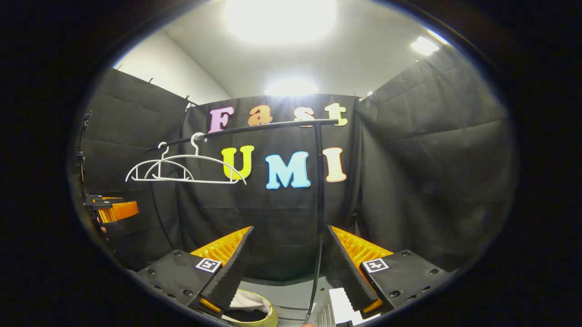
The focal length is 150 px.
estimated depth of pixel [212, 152]	1.158 m
pixel [228, 74] depth estimate	2.198 m
greater camera distance (pixel [261, 111], pixel [352, 185])	pixel [261, 111]
pixel [284, 180] depth value	1.089 m
pixel [228, 74] → pixel [261, 111] length	2.097 m
